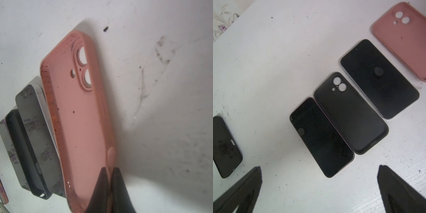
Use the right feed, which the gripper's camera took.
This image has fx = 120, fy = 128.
Q1. The glossy black phone at pixel (x=379, y=79) — how long is it? Tell me briefly.
A1. Roughly 14.9 centimeters.

